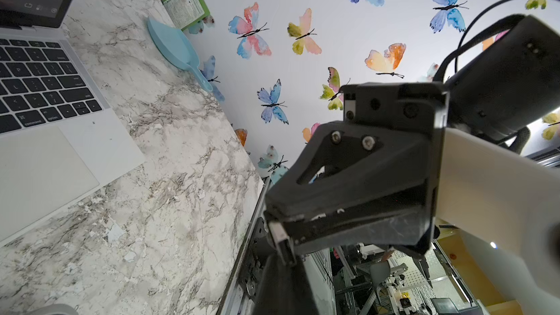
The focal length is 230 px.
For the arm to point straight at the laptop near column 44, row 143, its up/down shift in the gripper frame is 3.5 cm down.
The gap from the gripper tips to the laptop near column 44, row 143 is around 32.5 cm.
